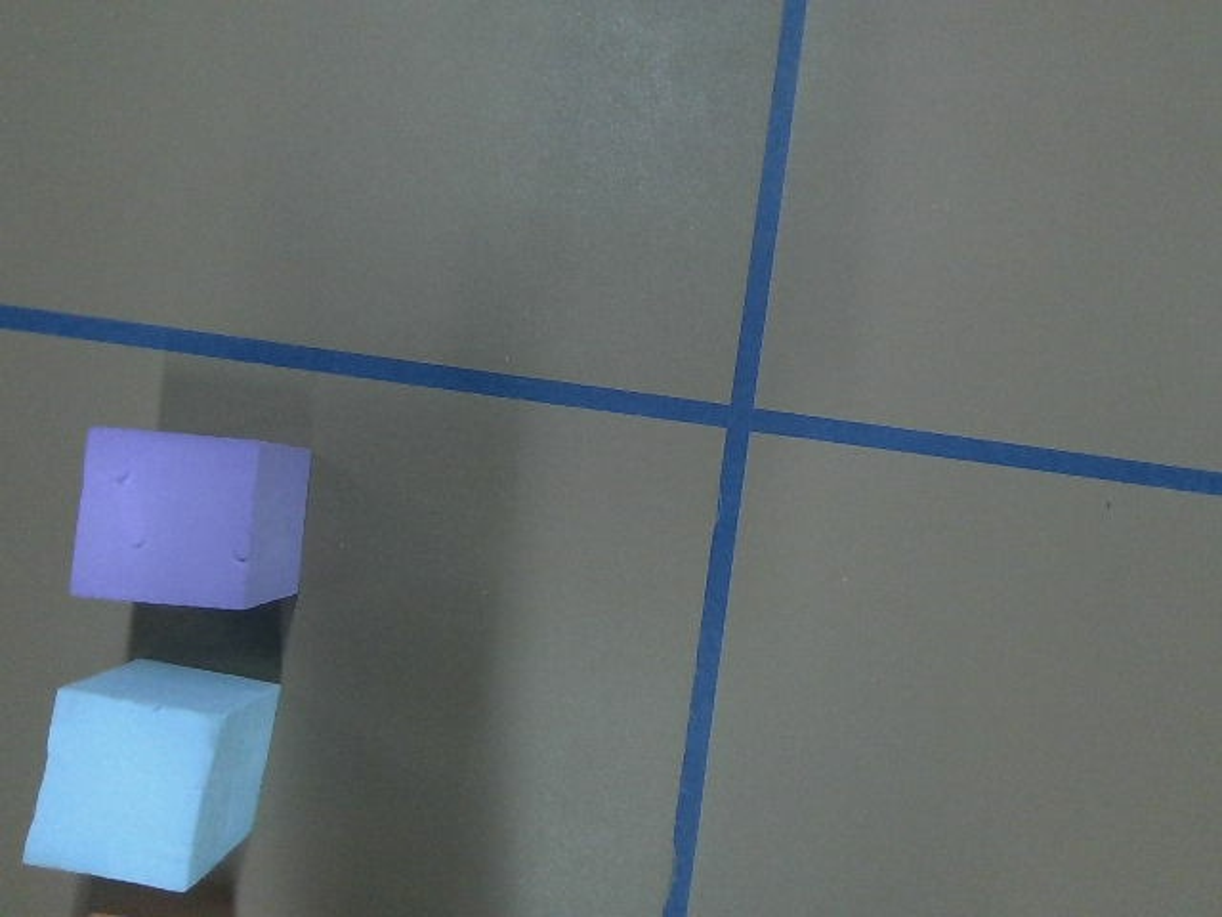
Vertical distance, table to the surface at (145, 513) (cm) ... 6
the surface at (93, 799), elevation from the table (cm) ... 6
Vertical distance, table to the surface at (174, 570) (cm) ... 6
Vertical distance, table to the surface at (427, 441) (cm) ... 0
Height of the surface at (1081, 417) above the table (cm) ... 0
